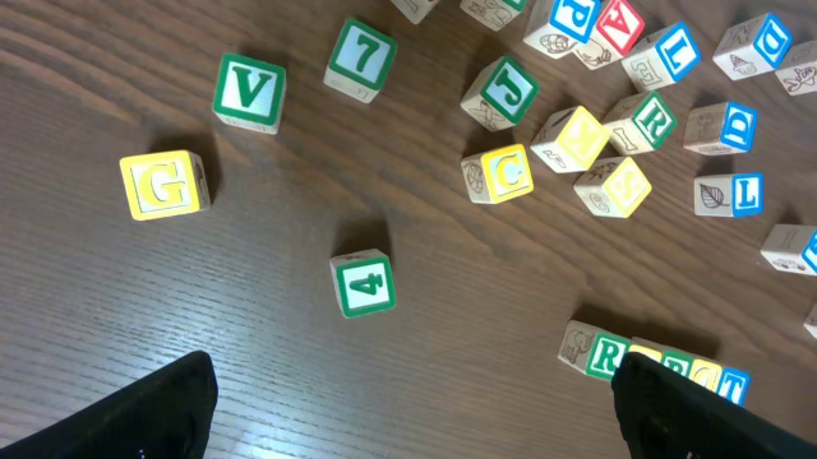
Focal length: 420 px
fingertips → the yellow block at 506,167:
17.7cm
